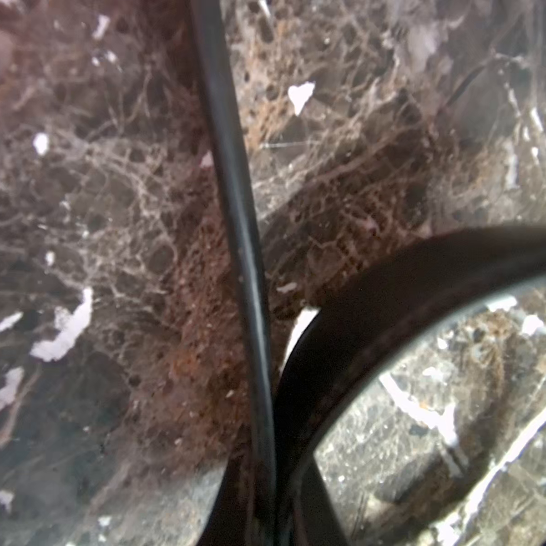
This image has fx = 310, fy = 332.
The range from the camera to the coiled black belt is 2.8 inches.
